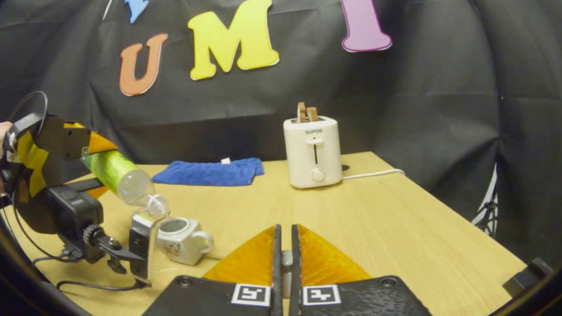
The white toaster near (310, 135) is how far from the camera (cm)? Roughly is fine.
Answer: The depth is 48 cm.
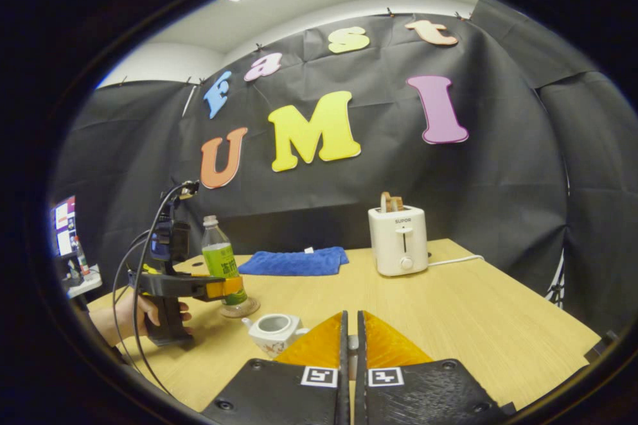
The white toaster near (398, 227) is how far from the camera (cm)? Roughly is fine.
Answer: The depth is 46 cm.
